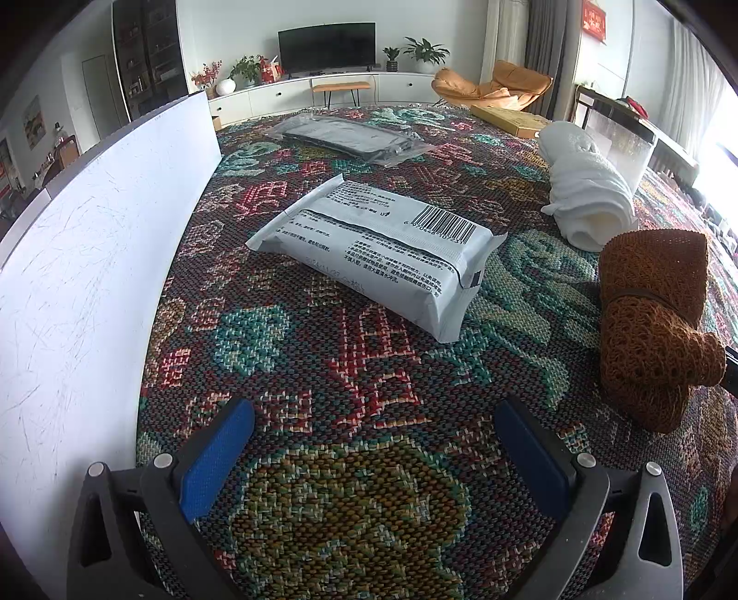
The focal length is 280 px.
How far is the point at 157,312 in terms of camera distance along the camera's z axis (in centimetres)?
13.8

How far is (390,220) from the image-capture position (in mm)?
141

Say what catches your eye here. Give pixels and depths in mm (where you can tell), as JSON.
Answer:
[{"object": "barcode", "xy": [443, 225], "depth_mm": 140}, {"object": "flat cardboard box", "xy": [512, 118], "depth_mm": 353}, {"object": "white board", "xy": [92, 259]}, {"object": "rolled white towel", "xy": [586, 193], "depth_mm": 146}]

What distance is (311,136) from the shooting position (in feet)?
0.885

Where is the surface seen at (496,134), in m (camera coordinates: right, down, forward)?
(0.186, -0.274, 0.333)

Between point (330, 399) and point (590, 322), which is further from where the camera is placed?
point (590, 322)

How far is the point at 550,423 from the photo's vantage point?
101 mm

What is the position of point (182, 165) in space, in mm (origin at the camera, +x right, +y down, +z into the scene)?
(-162, -129, 176)

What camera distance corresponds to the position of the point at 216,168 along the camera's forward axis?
0.260m

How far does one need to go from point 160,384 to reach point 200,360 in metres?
0.027

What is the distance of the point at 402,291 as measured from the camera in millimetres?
118

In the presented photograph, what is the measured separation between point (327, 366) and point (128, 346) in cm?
10.7

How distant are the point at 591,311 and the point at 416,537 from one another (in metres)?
0.158

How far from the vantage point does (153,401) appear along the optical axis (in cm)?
10.5

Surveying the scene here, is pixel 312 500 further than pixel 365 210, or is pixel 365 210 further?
pixel 365 210

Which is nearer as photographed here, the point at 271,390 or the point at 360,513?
the point at 360,513

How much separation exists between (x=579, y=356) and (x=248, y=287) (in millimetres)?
185

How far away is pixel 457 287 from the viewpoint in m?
0.121
